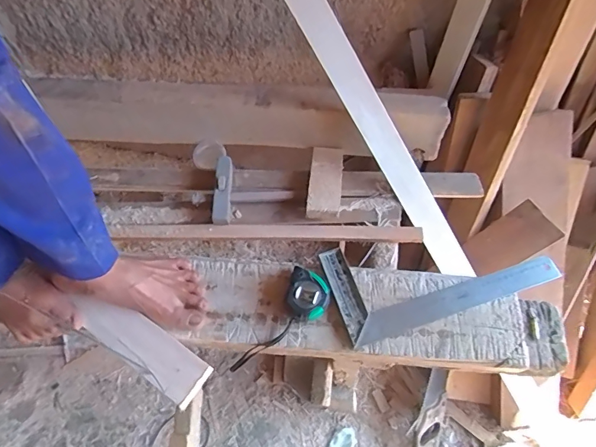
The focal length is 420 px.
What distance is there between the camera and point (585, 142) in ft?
3.400

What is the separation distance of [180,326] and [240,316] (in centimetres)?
9.0

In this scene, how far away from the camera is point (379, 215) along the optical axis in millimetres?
854

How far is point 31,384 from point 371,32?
1359 millimetres

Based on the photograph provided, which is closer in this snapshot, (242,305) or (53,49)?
(242,305)

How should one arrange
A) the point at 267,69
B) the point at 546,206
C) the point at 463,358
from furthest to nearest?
1. the point at 267,69
2. the point at 546,206
3. the point at 463,358

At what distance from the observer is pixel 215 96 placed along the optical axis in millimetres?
855

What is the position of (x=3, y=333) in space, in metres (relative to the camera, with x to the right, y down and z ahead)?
(-0.920, 0.342, 1.321)

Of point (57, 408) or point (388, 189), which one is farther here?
point (57, 408)

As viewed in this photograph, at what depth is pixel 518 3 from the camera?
0.844 m

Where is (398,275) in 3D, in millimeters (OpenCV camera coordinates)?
(160, 84, 677)

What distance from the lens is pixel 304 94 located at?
83.3 centimetres

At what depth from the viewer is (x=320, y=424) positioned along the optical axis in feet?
3.925

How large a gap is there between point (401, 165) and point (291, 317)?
378 mm

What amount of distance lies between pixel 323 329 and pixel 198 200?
38.1cm

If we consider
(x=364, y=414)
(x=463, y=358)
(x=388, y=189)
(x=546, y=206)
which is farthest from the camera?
(x=364, y=414)

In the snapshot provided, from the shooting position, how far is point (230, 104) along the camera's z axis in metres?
0.849

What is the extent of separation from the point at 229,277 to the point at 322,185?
282 mm

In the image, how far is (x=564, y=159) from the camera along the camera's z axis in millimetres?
977

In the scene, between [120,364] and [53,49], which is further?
[120,364]

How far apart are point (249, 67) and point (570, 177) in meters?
0.826

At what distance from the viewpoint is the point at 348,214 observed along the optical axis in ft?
2.822

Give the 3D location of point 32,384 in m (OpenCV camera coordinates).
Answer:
(-0.784, 0.475, 1.252)
